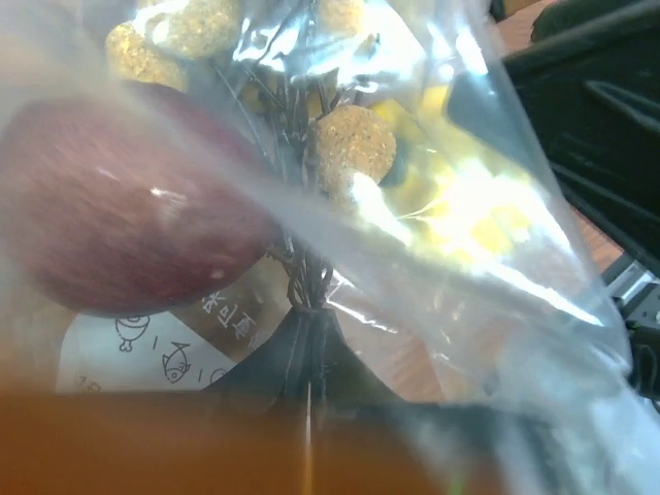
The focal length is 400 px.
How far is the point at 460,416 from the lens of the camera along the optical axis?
0.107 ft

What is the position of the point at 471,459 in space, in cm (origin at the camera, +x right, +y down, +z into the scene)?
(1.1, 1.7, 3.2)

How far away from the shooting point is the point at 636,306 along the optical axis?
1.303ft

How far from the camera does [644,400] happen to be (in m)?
0.338

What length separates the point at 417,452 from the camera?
31 mm

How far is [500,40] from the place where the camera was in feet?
0.825

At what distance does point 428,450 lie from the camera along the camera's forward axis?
3.1 centimetres

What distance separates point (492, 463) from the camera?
0.105 ft

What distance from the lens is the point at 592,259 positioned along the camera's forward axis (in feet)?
1.170

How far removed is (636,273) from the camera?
40.2 cm

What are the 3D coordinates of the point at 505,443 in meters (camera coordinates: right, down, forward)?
(0.013, 0.015, 0.031)
